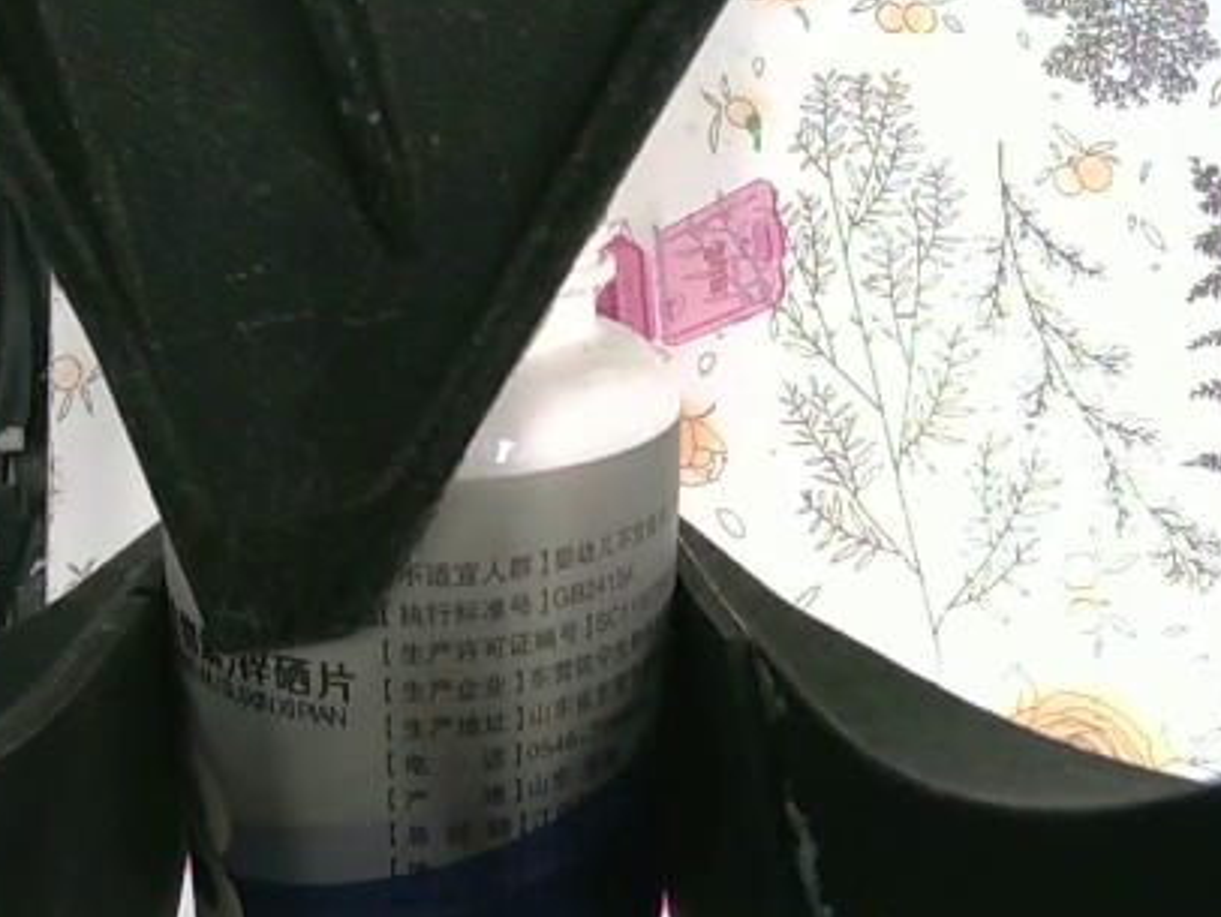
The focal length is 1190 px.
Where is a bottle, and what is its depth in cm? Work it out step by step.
Pixel: (422, 819)
Edges: (181, 664), (663, 664)
Size in pixels = 663 - 181 = 482 px
Physical size ≈ 4.4 cm
Distance from the camera = focal length · physical size / size in pixels = 1190 · 4.4 / 482 = 10.9 cm
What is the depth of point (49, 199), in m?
0.077
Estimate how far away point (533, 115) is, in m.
0.074
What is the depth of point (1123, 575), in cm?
28.0
